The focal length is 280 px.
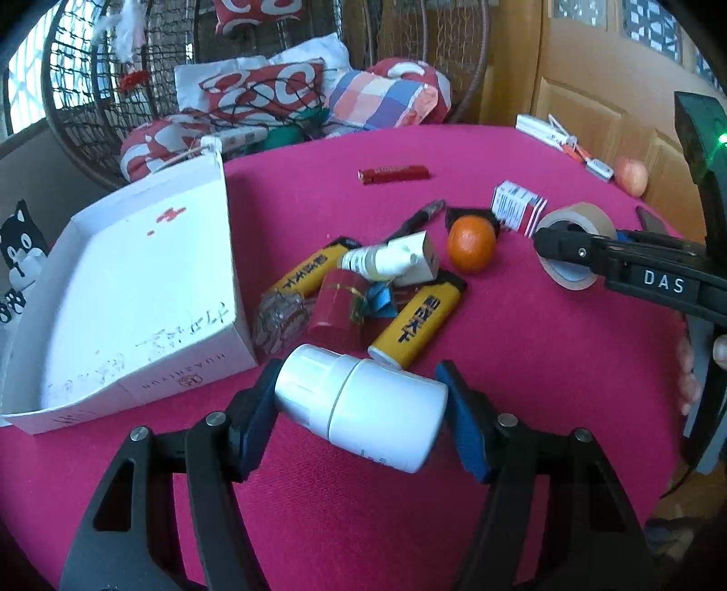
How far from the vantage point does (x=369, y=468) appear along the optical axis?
0.379ft

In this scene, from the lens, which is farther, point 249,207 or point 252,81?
point 252,81

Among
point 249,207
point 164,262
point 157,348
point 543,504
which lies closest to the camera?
point 543,504

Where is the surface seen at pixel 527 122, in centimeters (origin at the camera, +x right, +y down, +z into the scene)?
(39.7, -41.6, 47.7)

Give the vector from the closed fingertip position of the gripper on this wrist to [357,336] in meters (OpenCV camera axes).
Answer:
(-0.001, -0.015, 0.017)

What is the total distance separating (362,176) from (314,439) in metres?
0.256

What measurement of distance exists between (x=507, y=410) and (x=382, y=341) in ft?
0.267

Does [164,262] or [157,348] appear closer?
[157,348]

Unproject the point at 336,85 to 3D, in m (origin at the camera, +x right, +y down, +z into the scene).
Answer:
(-0.060, -0.569, 0.590)

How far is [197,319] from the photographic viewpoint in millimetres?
168

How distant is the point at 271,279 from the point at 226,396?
90 millimetres

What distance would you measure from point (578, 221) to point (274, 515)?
0.222 metres

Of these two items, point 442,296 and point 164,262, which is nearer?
point 442,296

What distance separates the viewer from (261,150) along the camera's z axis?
0.441 m

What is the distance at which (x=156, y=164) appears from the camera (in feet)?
1.043

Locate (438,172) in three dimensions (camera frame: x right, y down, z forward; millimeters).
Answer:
(96, -154, 310)

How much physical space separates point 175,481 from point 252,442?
9.1cm

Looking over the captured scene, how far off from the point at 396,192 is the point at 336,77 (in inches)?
24.82

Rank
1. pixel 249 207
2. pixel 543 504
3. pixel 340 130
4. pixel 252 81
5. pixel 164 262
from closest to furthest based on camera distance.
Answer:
pixel 543 504
pixel 164 262
pixel 249 207
pixel 340 130
pixel 252 81

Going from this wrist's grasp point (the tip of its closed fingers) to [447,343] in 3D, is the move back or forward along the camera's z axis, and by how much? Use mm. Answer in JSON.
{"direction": "forward", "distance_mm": 30}

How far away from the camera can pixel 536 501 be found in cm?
9.4

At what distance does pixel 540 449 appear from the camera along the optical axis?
62mm

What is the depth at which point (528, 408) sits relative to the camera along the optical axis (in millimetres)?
130

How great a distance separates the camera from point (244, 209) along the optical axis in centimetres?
26.1

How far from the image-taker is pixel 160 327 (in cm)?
16.3

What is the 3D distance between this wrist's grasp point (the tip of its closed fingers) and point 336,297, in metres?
0.042

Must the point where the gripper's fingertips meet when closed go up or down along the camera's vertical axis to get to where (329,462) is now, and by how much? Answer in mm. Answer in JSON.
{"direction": "down", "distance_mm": 44}
